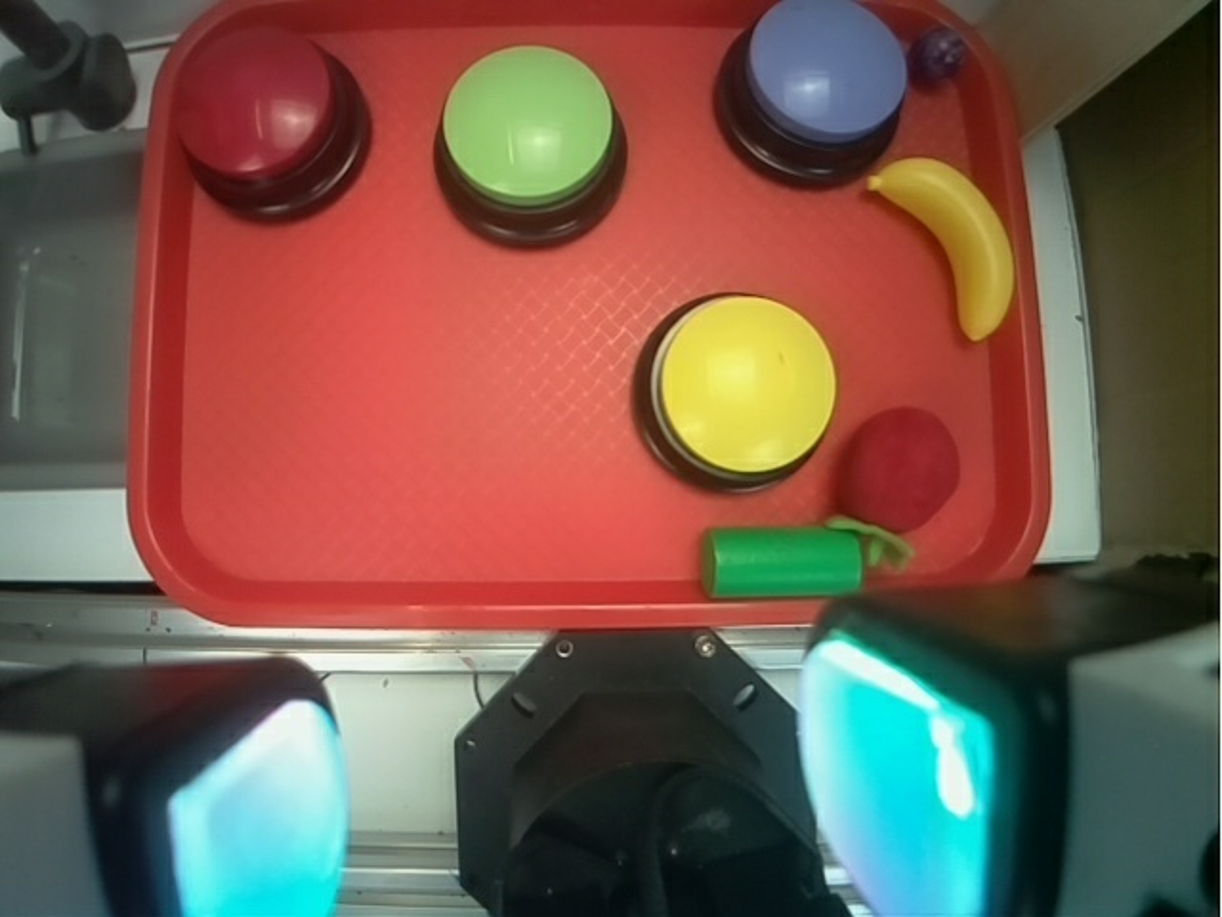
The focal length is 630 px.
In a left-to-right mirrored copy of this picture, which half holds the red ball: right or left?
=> left
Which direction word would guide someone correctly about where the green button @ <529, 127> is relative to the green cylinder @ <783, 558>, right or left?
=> left
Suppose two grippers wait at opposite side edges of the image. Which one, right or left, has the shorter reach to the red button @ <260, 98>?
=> left
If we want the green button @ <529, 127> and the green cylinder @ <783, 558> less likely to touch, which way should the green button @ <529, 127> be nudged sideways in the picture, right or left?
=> left
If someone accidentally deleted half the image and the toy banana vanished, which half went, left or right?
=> right
